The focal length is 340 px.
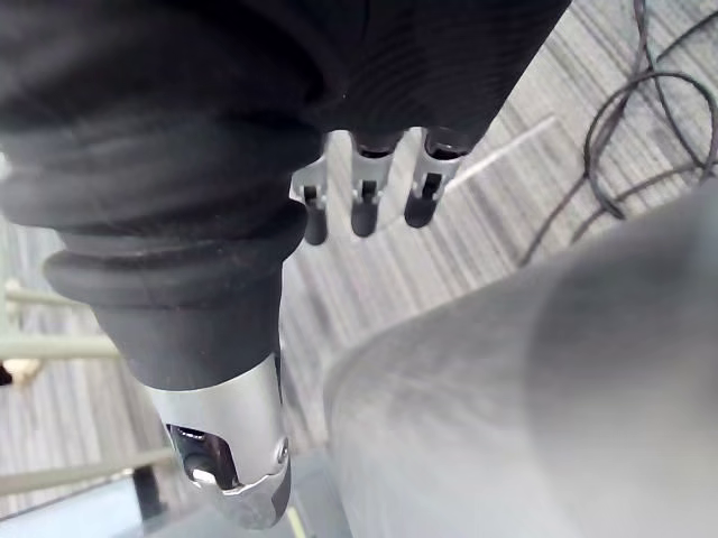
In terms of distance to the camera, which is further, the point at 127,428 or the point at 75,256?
the point at 127,428

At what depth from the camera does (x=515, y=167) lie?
1.522 feet

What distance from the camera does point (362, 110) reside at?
7.2 cm

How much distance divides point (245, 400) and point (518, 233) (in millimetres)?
468

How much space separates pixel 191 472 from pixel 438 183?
0.140m

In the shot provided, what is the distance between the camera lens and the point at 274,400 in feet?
0.242

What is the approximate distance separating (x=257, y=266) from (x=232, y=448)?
4.0 centimetres

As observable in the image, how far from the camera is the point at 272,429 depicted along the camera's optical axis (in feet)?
0.248

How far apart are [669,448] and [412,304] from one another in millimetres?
392

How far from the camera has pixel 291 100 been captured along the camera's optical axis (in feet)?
0.145

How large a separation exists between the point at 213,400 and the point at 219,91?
50 mm

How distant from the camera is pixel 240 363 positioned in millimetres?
62

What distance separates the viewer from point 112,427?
0.865 meters

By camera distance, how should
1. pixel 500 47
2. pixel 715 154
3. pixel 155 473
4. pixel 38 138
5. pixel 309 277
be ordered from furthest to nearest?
1. pixel 155 473
2. pixel 309 277
3. pixel 715 154
4. pixel 500 47
5. pixel 38 138

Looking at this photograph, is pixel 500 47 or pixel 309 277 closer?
pixel 500 47

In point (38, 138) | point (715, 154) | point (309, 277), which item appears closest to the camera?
point (38, 138)

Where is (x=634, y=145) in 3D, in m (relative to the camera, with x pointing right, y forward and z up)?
(0.340, 0.403, 0.162)

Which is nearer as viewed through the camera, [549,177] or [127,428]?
[549,177]

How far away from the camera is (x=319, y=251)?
0.614 m

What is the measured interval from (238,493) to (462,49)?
0.331 ft

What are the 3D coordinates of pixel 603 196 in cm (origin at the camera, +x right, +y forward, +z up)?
(31.0, 41.5, 10.3)

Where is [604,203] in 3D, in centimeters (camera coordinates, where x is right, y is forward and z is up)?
(31.1, 41.4, 9.5)

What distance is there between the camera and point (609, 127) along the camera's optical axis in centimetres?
41.6
